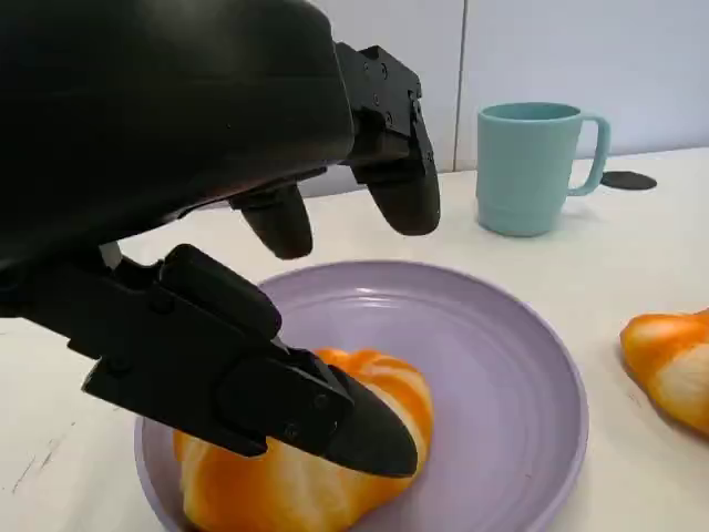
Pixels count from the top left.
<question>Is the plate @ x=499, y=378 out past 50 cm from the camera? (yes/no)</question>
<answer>No</answer>
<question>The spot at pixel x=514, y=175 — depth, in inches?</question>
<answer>13.6 in</answer>
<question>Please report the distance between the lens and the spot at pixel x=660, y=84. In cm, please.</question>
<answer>50.0 cm</answer>
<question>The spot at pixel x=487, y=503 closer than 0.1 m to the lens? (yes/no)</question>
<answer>No</answer>
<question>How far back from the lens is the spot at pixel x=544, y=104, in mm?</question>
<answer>367 mm</answer>
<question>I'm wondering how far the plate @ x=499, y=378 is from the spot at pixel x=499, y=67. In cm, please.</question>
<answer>36.9 cm</answer>
